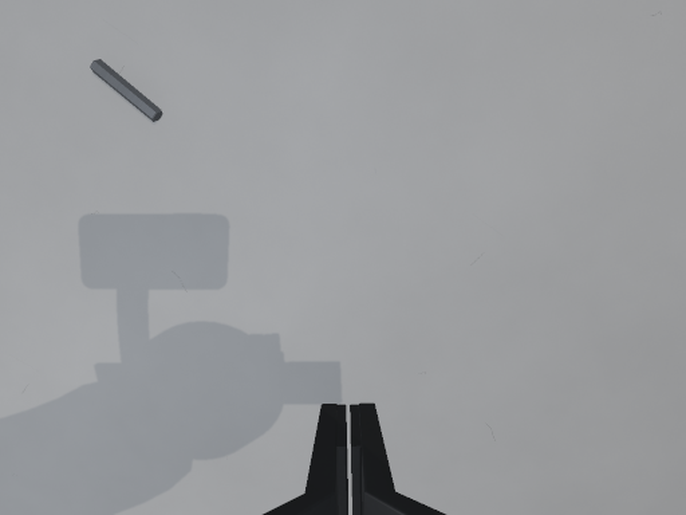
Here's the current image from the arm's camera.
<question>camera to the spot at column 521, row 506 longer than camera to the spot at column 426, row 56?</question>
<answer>yes</answer>
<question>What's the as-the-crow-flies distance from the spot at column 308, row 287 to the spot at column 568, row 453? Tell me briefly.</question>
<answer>Looks like 6.9 inches.</answer>
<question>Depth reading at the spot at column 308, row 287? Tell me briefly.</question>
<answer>Approximately 7.7 inches.</answer>
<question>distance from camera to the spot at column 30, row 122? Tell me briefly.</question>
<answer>Its depth is about 7.1 inches.</answer>
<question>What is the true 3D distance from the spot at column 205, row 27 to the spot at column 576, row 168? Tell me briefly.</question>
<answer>approx 7.1 inches</answer>
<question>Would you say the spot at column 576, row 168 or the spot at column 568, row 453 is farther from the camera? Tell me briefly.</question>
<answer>Farther: the spot at column 568, row 453</answer>
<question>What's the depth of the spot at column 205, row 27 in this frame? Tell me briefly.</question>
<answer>Close to 6.5 inches.</answer>
